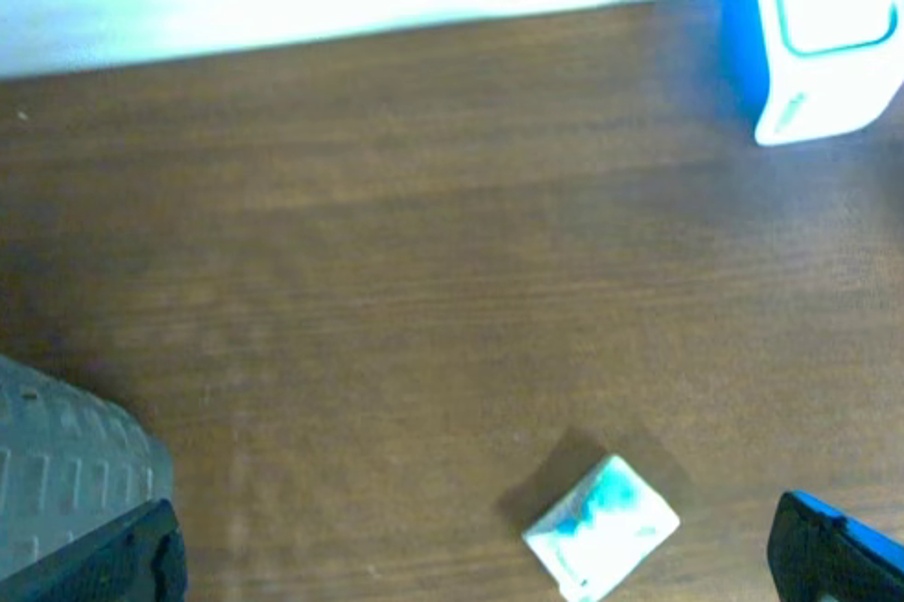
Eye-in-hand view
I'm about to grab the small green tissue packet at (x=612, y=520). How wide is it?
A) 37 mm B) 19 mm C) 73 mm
C
